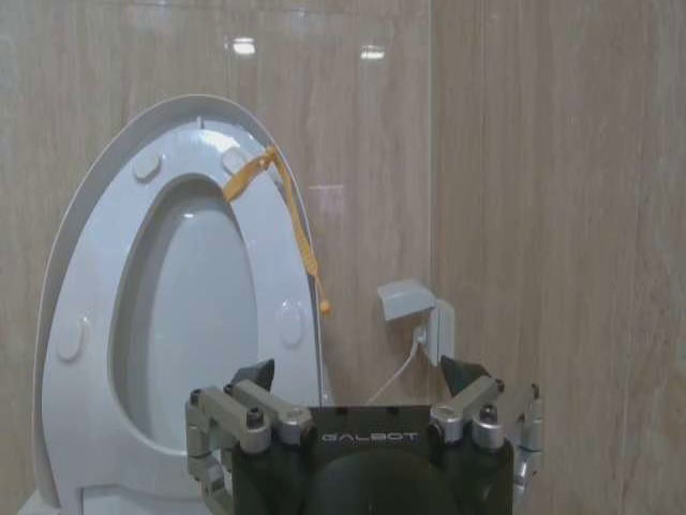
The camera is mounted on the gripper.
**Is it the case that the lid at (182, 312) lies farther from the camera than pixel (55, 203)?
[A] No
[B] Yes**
A

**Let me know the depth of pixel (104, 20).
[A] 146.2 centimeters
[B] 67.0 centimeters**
B

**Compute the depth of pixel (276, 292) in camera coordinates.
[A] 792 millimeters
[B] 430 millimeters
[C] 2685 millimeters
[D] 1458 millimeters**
B

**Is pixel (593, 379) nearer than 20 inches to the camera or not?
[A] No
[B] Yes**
B

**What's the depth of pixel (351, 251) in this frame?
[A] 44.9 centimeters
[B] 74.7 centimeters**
B

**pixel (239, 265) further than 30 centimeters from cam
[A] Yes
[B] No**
A

